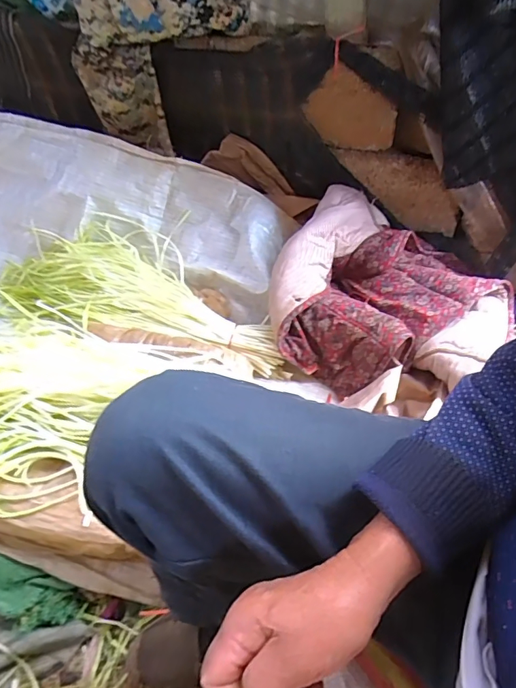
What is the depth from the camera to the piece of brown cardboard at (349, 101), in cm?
92.9
